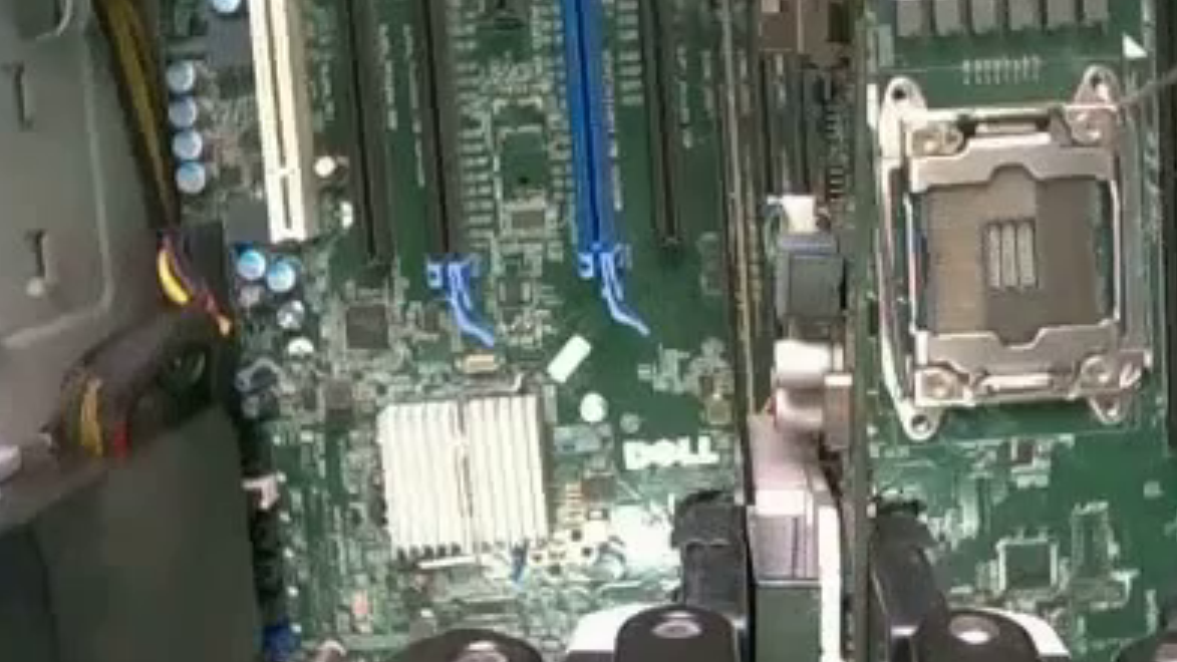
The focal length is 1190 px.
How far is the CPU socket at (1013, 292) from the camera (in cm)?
33.5
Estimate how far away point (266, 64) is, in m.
0.311
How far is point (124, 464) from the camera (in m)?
0.258
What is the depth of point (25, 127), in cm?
26.8
